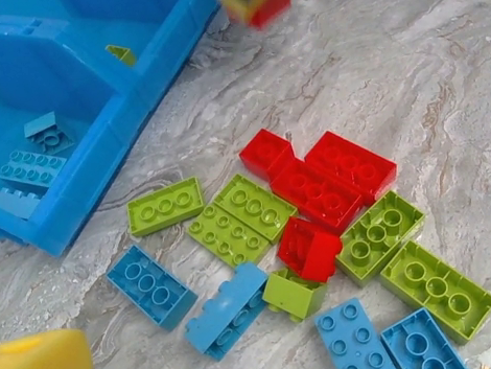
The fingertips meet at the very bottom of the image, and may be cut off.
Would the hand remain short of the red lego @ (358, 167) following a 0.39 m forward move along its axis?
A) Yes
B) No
B)
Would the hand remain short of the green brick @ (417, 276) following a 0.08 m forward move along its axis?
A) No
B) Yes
B)
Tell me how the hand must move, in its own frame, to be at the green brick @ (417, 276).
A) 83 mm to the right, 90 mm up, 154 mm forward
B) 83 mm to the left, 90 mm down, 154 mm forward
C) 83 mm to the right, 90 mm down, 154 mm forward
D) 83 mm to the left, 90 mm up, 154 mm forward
C)
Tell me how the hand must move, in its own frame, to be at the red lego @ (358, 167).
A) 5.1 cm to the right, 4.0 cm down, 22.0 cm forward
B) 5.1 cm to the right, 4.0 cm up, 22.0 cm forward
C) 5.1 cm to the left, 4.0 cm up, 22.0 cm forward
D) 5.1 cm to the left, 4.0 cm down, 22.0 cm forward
A)
